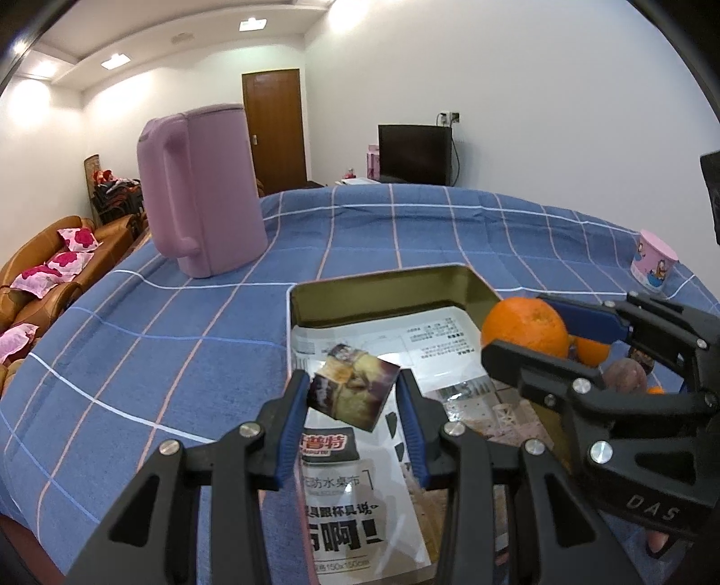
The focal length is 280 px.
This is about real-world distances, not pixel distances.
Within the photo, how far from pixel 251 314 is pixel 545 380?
0.234 metres

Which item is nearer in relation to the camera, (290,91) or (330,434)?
(330,434)

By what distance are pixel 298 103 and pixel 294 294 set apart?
4.513 metres

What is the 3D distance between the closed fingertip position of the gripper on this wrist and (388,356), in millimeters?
76

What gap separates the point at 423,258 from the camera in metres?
0.329

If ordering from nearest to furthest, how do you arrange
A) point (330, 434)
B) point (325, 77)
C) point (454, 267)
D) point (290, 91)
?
1. point (330, 434)
2. point (454, 267)
3. point (325, 77)
4. point (290, 91)

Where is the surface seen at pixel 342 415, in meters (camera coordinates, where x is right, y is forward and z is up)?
(-0.004, 0.103, -0.042)

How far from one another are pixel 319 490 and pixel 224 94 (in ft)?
14.792

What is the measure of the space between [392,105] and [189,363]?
240.7 cm

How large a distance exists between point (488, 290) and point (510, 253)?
204 mm

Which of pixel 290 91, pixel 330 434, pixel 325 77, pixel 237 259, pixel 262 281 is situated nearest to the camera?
pixel 330 434

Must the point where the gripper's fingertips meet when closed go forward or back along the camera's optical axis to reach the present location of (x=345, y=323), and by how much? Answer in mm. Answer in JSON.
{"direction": "forward", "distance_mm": 101}

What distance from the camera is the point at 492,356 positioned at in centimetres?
10.2

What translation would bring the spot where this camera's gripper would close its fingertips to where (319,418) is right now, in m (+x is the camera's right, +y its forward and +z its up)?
(-0.019, 0.026, -0.033)

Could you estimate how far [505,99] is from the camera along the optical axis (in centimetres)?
95.8

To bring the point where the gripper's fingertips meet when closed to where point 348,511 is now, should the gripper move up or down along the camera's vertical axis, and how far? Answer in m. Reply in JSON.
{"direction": "down", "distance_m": 0.068}

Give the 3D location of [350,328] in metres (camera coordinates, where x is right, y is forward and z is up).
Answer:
(-0.001, 0.227, -0.017)

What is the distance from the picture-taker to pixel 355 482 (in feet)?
0.410

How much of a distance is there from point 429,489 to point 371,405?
4.0 centimetres

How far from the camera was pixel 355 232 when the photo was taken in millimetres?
382

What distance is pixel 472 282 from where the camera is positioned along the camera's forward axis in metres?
0.210

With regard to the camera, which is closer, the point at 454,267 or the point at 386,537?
the point at 386,537

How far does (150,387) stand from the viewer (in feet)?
0.560

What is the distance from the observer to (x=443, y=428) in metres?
0.077

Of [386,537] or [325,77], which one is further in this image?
[325,77]

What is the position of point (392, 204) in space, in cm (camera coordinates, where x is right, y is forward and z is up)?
(6.0, 38.8, 15.3)

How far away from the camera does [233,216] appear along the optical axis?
0.307 meters
